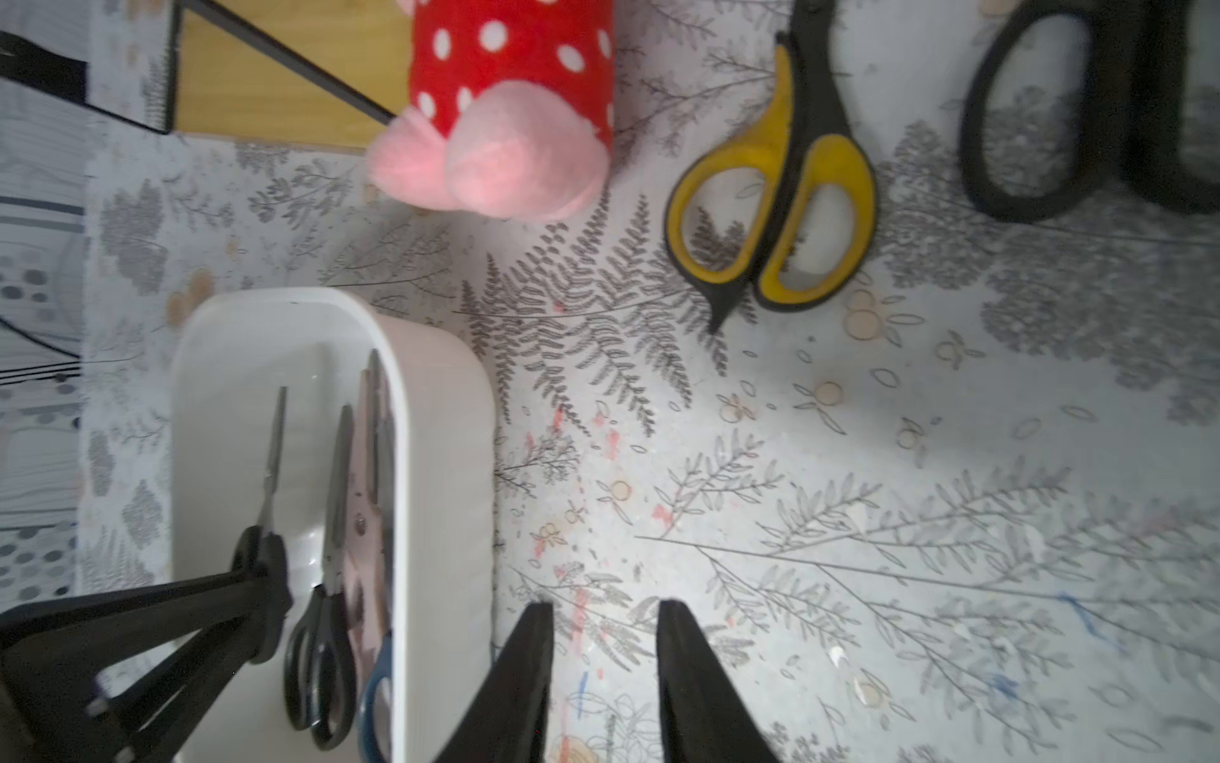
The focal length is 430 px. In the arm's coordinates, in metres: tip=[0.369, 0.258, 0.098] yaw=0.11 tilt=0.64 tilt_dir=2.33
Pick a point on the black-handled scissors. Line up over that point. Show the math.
Black-handled scissors: at (319, 660)
Where the gripper would land: (692, 525)
Offset right in the picture ≈ -0.201 m
Offset up in the picture ≈ -0.087 m
Picture right, in the arm's axes = (cos(yaw), sin(yaw)) = (cos(0.11), sin(0.11)) = (0.994, 0.110)
Picture up, in the arm's axes = (-sin(yaw), cos(yaw)) = (-0.110, 0.994)
Move = offset right × picture right + offset up × picture up = -0.201 × (0.994, 0.110) + (-0.087) × (-0.110, 0.994) = (-0.190, -0.109) m
Goal = tip + move = (0.369, 0.258) + (-0.190, -0.109) = (0.179, 0.149) m
Distance to move = √((-0.190)² + (-0.109)²) = 0.219 m
Lined up already (within 0.02 m)? 0.219 ≥ 0.02, so no
